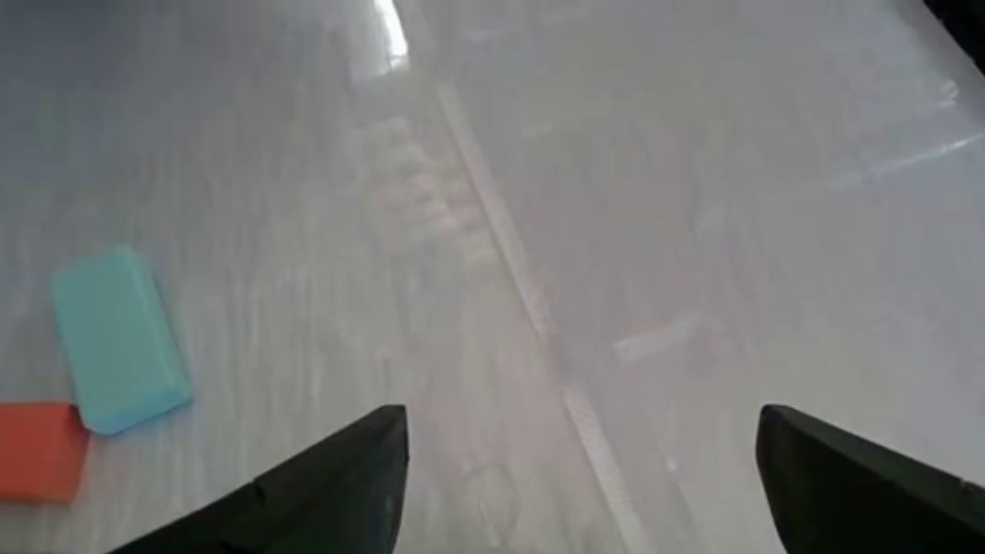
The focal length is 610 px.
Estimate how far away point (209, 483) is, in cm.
20.4
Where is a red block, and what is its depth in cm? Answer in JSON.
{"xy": [0, 449], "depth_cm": 19.0}
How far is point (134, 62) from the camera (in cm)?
26.9
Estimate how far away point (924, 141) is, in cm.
27.6
